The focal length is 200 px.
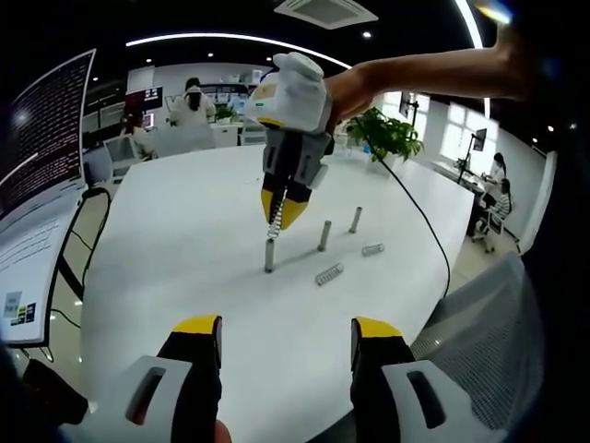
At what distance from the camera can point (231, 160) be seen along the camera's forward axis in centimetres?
80.9

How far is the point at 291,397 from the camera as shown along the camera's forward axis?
14.6 cm

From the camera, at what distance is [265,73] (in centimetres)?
439.2

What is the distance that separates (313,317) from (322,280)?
0.065 meters

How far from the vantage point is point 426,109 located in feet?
12.257

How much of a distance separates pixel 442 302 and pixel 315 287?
24.0cm

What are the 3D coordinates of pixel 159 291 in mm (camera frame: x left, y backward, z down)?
(193, -230, 90)

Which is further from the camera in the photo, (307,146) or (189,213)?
(189,213)

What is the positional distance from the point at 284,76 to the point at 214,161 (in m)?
0.749

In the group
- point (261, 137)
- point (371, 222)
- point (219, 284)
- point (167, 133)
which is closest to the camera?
point (219, 284)

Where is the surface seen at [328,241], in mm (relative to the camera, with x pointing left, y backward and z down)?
(-75, -377, 22)

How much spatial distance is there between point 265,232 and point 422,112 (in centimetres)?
618.2

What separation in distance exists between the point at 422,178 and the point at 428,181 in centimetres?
4.4

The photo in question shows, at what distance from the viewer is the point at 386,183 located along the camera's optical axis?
0.770 metres

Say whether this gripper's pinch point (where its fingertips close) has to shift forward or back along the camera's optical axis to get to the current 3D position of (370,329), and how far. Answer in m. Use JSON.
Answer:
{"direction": "back", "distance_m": 0.028}

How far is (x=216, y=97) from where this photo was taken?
165.23 inches

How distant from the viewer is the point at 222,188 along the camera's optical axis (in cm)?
53.8

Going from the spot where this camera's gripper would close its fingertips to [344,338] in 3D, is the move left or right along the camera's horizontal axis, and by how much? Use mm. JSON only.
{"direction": "right", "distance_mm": 64}

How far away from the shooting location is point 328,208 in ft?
1.622

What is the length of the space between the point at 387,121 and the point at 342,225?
0.692 metres

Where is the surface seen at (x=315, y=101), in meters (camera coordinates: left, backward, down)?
(-0.023, -0.147, -0.116)

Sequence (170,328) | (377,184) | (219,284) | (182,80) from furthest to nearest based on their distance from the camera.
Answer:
(182,80) → (377,184) → (219,284) → (170,328)

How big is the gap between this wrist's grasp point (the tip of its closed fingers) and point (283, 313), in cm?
13.1

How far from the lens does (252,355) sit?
183 mm

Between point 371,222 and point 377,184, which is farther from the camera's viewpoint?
point 377,184

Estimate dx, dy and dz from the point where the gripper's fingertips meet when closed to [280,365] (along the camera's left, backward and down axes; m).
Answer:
(0.014, -0.061, 0.090)
